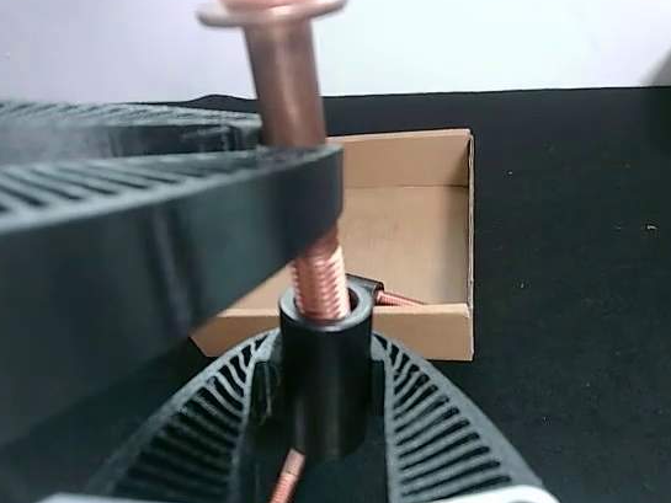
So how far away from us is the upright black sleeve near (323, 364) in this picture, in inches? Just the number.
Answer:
4.5
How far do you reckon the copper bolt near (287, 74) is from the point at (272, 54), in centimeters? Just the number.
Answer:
0.4
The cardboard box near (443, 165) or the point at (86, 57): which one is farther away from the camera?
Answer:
point at (86, 57)
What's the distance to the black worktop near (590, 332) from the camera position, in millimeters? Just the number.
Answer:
295
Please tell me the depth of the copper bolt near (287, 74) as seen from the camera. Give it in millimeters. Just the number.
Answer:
85
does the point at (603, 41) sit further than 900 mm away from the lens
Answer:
No
